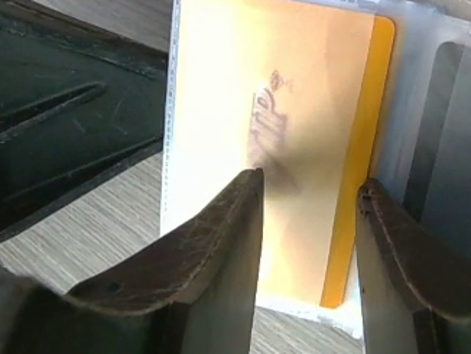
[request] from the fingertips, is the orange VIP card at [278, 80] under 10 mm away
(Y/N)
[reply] N
